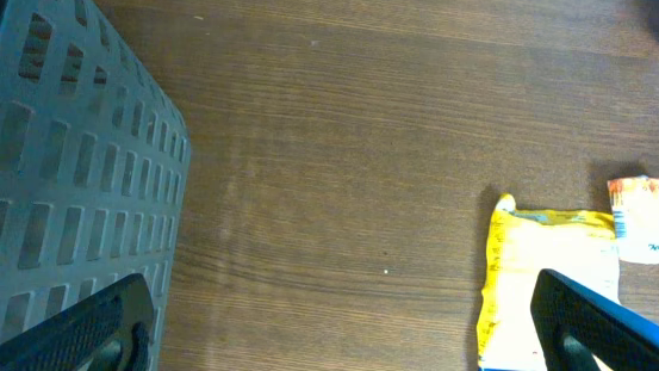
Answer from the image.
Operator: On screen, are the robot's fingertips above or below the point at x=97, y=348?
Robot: The robot's fingertips appear above the point at x=97, y=348 in the photo.
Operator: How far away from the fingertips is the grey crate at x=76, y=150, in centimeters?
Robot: Something like 17.1 cm.
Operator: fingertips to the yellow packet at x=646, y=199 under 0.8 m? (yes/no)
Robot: Yes.
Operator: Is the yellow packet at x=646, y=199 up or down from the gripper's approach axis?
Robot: It's down.
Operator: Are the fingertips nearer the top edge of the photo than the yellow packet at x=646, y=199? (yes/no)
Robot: No.
